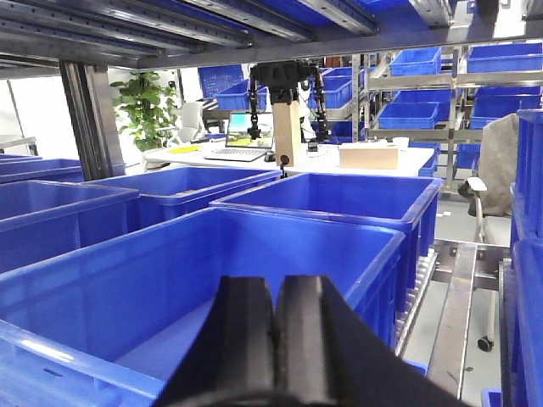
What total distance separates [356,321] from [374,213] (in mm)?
936

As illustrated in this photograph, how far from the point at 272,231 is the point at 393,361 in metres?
0.60

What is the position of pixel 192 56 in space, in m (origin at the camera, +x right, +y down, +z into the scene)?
(-0.193, -0.338, 1.056)

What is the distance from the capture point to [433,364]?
0.51 m

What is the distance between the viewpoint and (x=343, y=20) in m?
0.76

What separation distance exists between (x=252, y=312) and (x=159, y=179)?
3.821ft

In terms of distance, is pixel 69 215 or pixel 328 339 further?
pixel 69 215

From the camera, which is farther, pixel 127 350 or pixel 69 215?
pixel 69 215

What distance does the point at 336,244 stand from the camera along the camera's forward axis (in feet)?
2.06

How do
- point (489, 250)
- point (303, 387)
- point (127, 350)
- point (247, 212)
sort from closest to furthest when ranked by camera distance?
point (303, 387) < point (127, 350) < point (247, 212) < point (489, 250)

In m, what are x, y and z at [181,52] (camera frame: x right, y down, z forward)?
(-0.220, -0.350, 1.060)

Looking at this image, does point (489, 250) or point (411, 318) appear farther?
point (489, 250)

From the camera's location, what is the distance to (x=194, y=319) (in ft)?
2.05

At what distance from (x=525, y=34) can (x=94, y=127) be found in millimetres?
997

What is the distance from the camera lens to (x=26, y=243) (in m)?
0.67

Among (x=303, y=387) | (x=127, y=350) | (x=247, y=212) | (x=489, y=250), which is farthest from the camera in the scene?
(x=489, y=250)

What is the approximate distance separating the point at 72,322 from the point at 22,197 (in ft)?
2.41

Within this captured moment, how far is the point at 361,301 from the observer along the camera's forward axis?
15.09 inches

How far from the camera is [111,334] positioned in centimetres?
52.0

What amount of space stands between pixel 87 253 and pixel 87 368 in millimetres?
241

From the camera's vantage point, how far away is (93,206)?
77.6 centimetres

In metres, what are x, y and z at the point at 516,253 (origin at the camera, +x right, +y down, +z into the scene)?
(0.296, 0.076, 0.504)

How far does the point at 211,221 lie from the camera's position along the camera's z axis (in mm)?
702
